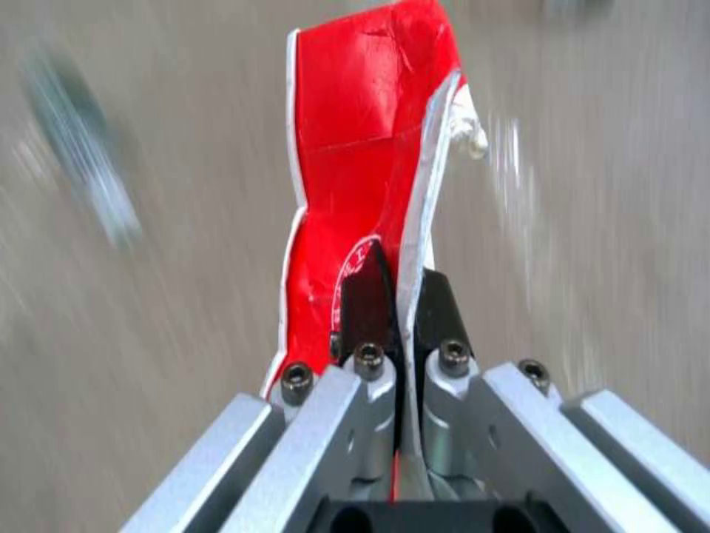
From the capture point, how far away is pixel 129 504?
0.289 m

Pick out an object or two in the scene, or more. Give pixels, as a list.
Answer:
- wrapper (363, 141)

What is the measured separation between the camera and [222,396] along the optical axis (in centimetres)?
31.4

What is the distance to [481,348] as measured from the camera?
315mm

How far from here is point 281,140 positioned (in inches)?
16.81
